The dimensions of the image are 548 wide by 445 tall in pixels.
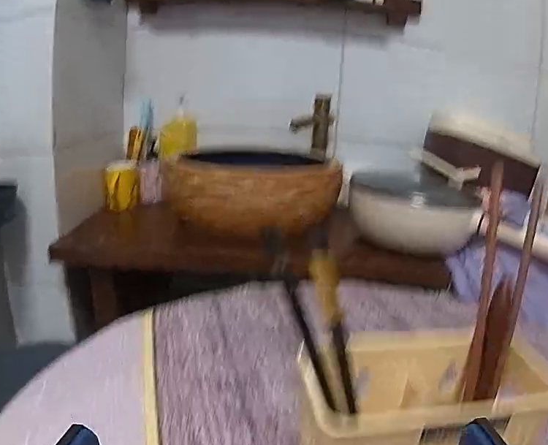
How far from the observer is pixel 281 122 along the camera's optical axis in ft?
3.899

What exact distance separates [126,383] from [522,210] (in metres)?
0.799

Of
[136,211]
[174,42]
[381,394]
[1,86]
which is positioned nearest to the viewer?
[381,394]

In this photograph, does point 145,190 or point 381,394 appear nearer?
point 381,394

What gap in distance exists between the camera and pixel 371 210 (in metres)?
0.837

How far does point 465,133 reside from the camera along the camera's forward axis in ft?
3.145

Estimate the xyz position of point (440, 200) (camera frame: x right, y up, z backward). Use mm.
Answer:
(309, 48, -801)

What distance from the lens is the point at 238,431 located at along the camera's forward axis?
14.36 inches

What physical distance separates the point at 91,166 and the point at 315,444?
3.165 ft

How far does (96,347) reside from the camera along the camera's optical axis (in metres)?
0.470

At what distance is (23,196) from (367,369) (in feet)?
2.799

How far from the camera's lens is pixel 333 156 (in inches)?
47.62

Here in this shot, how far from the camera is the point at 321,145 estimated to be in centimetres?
112.2

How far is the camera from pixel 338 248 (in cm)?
85.9

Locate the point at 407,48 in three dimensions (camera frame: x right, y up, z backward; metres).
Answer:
(0.354, 0.484, -1.122)

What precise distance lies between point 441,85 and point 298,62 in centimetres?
39.4

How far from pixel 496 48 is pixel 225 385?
1.171 meters

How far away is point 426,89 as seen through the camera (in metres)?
1.149

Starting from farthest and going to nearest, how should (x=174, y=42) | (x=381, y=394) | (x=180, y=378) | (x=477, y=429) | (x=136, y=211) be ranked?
(x=174, y=42), (x=136, y=211), (x=180, y=378), (x=381, y=394), (x=477, y=429)

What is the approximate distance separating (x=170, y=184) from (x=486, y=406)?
0.784 metres

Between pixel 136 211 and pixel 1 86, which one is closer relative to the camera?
pixel 1 86

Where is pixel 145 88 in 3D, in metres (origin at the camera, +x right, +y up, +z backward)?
(-0.349, 0.380, -1.169)
